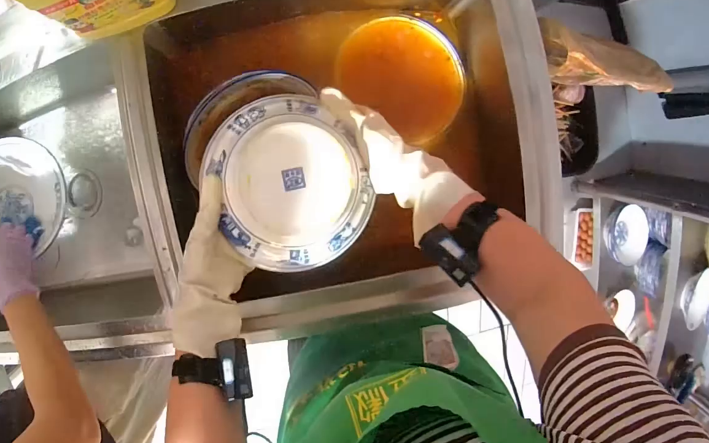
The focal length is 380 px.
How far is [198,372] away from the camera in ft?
1.238

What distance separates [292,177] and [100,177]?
0.520 meters

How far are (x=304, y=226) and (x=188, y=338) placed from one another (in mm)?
194

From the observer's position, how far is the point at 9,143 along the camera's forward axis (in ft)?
1.539

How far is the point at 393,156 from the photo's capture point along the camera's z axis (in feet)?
1.529

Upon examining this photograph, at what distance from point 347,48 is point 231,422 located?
575 millimetres

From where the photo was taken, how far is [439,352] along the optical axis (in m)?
0.582

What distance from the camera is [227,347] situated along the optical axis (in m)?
0.389

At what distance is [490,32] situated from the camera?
0.585 m

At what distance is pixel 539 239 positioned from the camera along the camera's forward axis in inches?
14.84

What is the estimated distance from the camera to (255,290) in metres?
0.572

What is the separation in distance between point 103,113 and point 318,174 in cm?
54.4

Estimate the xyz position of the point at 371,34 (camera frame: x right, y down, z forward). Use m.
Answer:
(0.036, -0.316, 0.584)

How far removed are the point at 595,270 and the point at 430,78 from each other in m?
1.283

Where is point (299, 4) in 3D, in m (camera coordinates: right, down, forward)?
(-0.081, -0.362, 0.550)

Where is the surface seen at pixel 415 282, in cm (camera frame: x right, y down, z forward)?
(10.8, 10.6, 64.7)

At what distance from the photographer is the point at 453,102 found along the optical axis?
641mm
